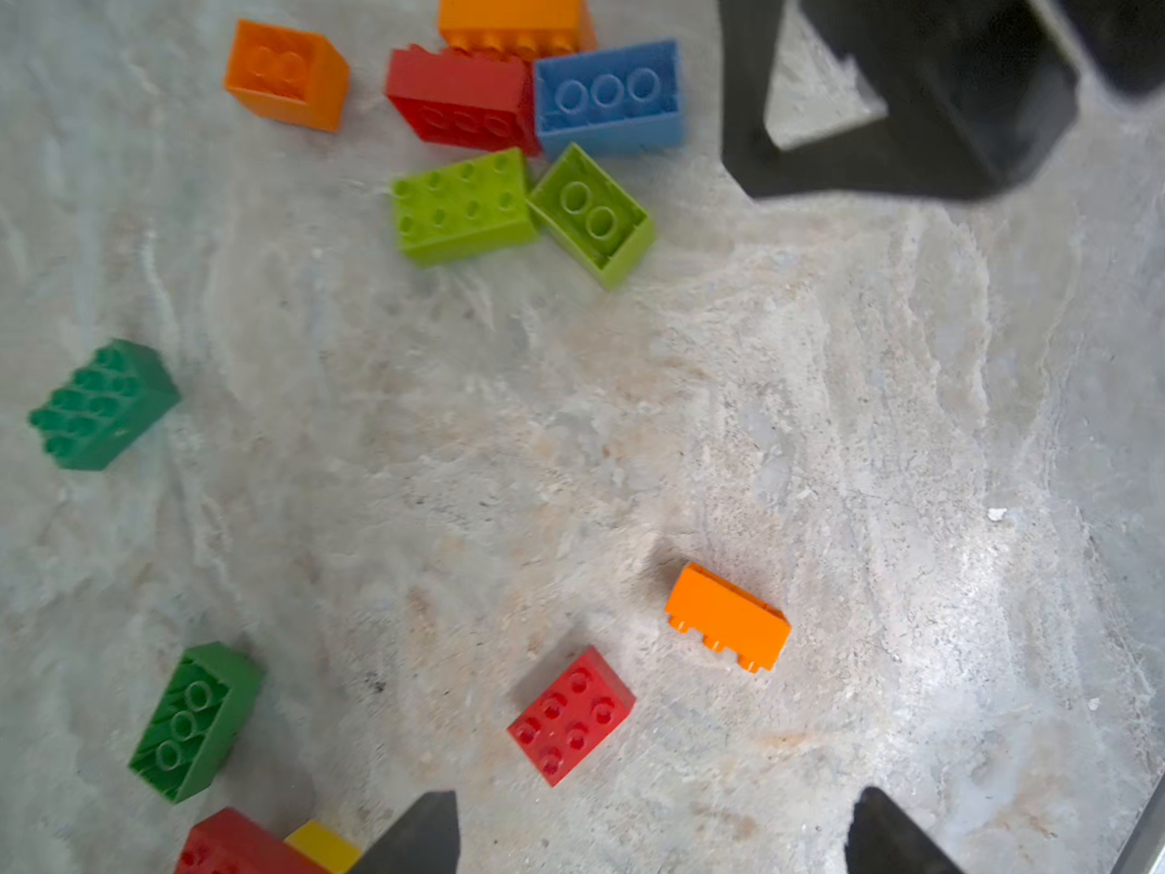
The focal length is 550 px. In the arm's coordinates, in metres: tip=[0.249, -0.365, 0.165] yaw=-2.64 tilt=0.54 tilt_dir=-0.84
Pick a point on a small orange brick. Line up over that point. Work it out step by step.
Small orange brick: pixel (727, 616)
Spot straight below the gripper: (701, 635)
Error right in the image ≈ 0.012 m
Error up in the image ≈ 0.012 m
Image right, in the arm's axes = (cos(yaw), sin(yaw)) = (cos(-2.64), sin(-2.64)) = (-0.877, -0.481)
Image up, in the arm's axes = (-sin(yaw), cos(yaw)) = (0.481, -0.877)
Move = error right × image right + error up × image up = 0.012 × (-0.877, -0.481) + 0.012 × (0.481, -0.877) = (-0.005, -0.016) m
Target = tip + move = (0.249, -0.365) + (-0.005, -0.016) = (0.244, -0.381) m
Length of the move = √((-0.005)² + (-0.016)²) = 0.017 m
Already lined up (within 0.02 m)? 0.017 < 0.02, so yes
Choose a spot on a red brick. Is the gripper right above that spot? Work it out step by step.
Red brick: pixel (570, 714)
Spot straight below the gripper: (701, 635)
Error right in the image ≈ -0.055 m
Error up in the image ≈ -0.029 m
Image right, in the arm's axes = (cos(yaw), sin(yaw)) = (cos(-2.64), sin(-2.64)) = (-0.877, -0.481)
Image up, in the arm's axes = (-sin(yaw), cos(yaw)) = (0.481, -0.877)
Move = error right × image right + error up × image up = -0.055 × (-0.877, -0.481) + (-0.029) × (0.481, -0.877) = (0.034, 0.052) m
Target = tip + move = (0.249, -0.365) + (0.034, 0.052) = (0.283, -0.313) m
Length of the move = √(0.034² + 0.052²) = 0.062 m
Lined up (within 0.02 m)? 0.062 ≥ 0.02, so no
